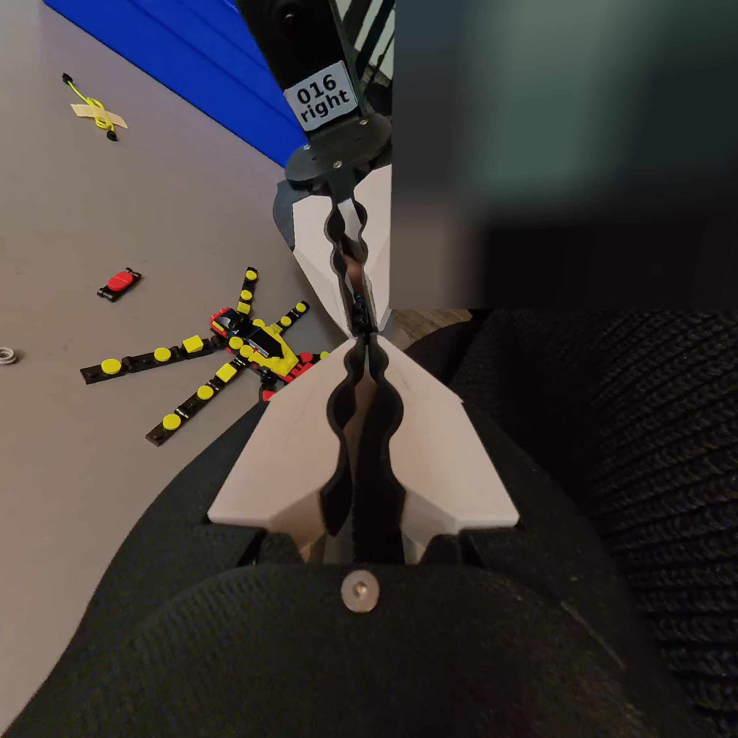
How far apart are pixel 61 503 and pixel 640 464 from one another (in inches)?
8.79

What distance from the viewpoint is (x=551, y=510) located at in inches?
2.62

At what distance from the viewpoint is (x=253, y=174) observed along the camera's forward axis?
1.170 ft

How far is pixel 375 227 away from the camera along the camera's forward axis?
16.2cm

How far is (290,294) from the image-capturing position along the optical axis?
11.05 inches

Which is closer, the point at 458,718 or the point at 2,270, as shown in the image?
the point at 458,718

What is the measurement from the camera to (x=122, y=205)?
0.234 metres

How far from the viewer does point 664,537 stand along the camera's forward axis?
0.102 metres

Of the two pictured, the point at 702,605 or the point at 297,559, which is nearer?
the point at 297,559

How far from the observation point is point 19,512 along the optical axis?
0.125 metres

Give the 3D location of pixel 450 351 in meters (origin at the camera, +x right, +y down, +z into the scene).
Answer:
(0.070, -0.015, 0.279)

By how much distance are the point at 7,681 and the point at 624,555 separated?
20.8 cm

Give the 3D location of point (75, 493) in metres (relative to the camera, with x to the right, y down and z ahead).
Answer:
(-0.126, 0.053, 0.137)

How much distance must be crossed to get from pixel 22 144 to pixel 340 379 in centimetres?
29.4

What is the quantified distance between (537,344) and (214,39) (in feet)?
1.368

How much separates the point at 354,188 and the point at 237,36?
11.08 inches

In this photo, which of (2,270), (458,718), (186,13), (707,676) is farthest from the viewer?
(186,13)

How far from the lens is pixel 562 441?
15.0 centimetres

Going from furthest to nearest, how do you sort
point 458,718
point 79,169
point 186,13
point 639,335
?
point 186,13, point 79,169, point 639,335, point 458,718

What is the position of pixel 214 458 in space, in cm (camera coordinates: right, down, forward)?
(-3.7, 2.1, 7.6)

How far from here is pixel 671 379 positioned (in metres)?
0.109

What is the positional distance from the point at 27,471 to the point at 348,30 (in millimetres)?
1763

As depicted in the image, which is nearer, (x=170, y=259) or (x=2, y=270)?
(x=2, y=270)
